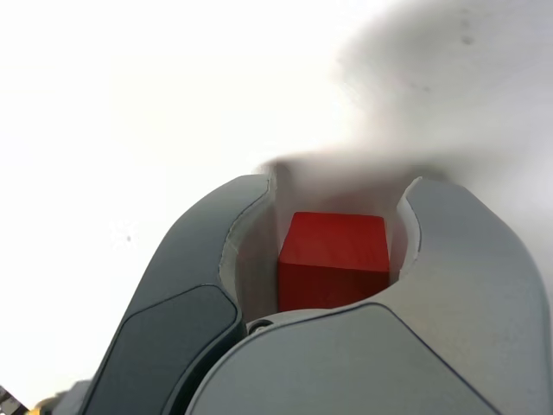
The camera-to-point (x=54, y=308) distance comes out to 9.8 inches.
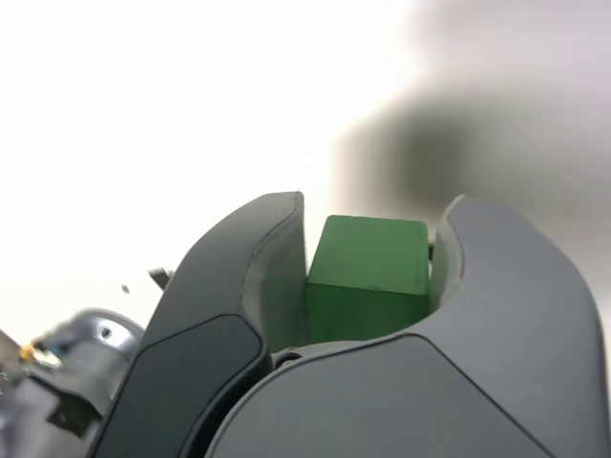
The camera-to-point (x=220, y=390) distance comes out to 2.5 inches.
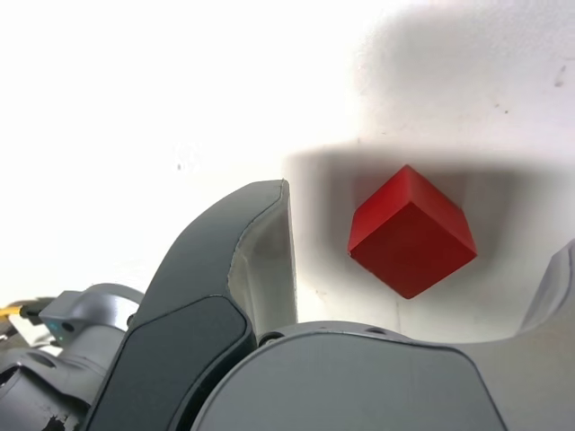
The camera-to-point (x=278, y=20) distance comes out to 6.1 inches.
